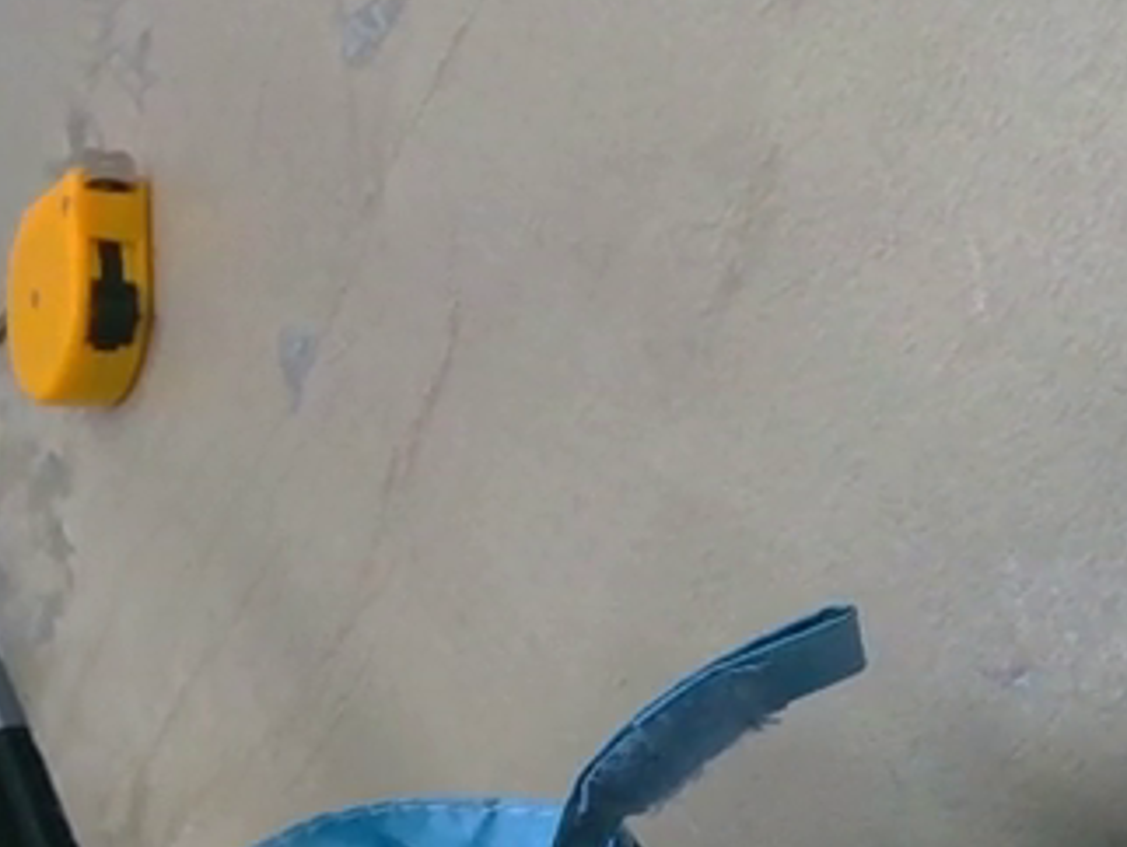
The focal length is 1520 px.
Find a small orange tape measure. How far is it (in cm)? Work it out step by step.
Pixel: (78, 281)
Edge pixels: (80, 162), (80, 407)
Size in pixels = 407 - 162 = 245 px
Actual size ≈ 6.2 cm
Distance = focal length · actual size / size in pixels = 1520 · 6.2 / 245 = 38.5 cm
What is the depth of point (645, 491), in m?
0.234
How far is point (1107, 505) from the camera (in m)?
0.170
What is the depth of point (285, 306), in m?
0.330
